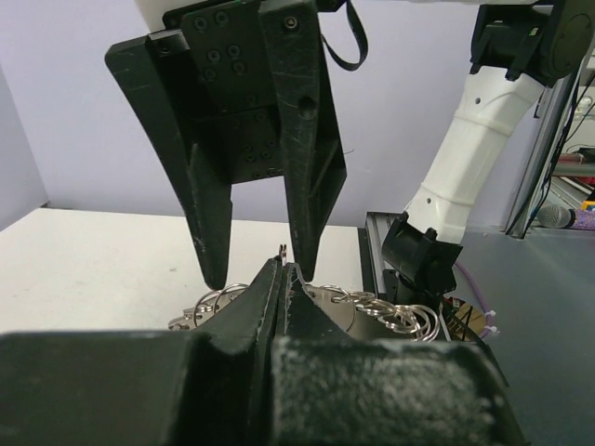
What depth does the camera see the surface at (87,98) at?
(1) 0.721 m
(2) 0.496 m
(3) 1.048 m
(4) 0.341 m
(1) 0.721 m
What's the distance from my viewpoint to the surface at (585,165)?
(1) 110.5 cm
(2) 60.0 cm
(1) 110.5 cm
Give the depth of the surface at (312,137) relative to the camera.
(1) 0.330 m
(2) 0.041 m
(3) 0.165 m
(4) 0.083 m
(3) 0.165 m
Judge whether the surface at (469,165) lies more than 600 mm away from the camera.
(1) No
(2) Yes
(1) No
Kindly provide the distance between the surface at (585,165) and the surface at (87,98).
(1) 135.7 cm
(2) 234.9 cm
(1) 135.7 cm
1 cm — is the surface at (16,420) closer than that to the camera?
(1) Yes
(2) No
(2) No
